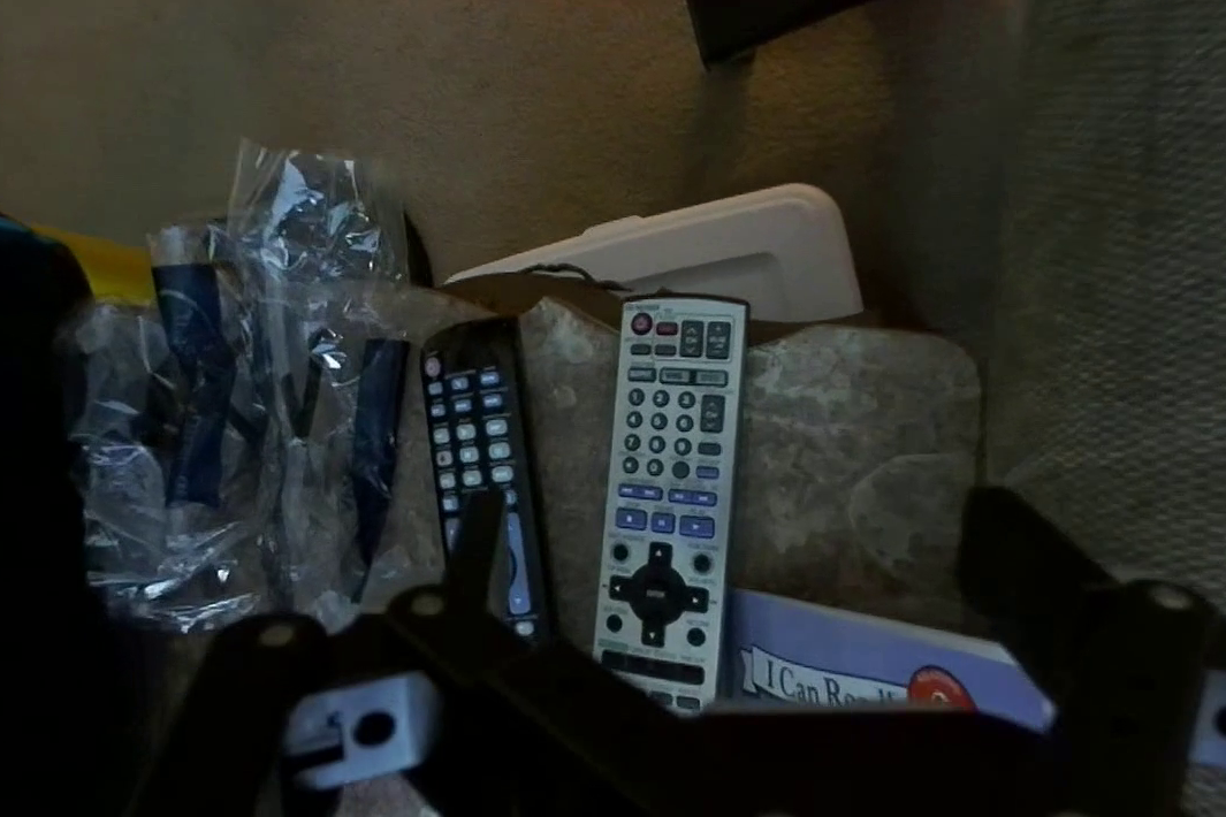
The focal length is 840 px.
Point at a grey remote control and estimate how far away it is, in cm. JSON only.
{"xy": [670, 482], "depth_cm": 32.6}
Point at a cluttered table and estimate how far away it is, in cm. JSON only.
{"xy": [851, 462], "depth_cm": 32.4}
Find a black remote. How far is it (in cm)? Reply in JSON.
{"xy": [484, 472], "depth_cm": 34.9}
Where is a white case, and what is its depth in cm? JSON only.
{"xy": [736, 246], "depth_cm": 74.1}
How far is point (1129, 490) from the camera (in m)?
0.196
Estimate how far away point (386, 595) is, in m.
0.390
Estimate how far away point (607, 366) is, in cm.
35.2
